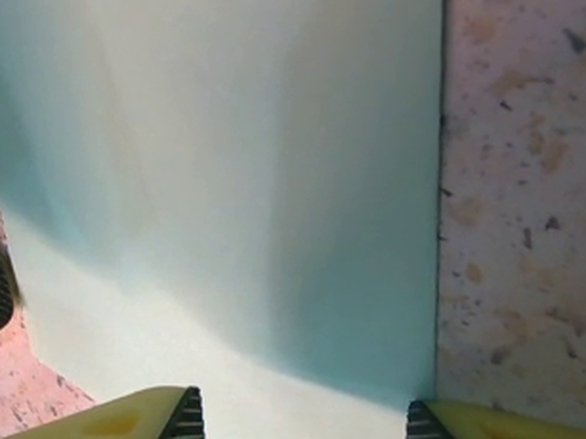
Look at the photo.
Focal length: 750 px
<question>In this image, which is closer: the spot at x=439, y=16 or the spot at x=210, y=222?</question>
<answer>spot at x=439, y=16</answer>
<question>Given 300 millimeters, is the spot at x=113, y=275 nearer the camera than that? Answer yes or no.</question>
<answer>Yes</answer>
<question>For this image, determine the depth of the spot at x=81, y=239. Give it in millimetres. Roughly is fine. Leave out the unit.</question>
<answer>130</answer>
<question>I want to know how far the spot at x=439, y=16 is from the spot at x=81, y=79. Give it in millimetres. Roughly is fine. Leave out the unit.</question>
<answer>62</answer>
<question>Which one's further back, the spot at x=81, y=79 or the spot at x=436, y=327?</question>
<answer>spot at x=81, y=79</answer>
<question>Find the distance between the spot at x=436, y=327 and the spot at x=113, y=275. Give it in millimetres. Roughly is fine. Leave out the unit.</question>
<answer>63</answer>
